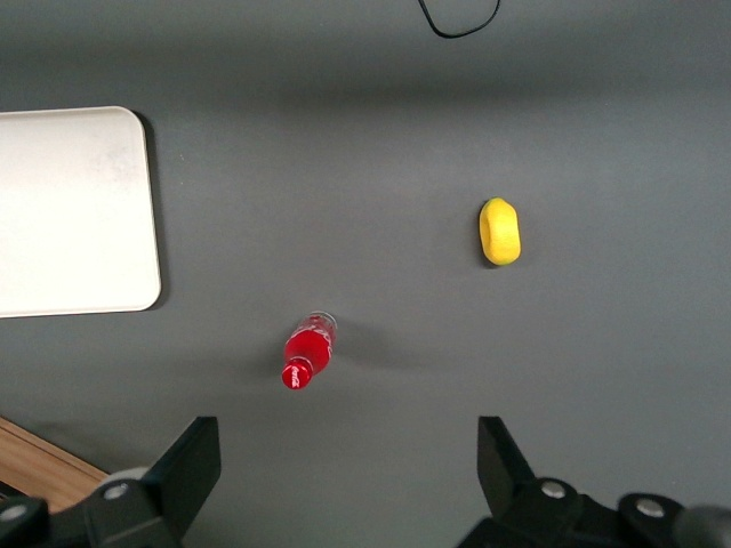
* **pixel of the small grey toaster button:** no small grey toaster button in view
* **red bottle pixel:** <308, 352>
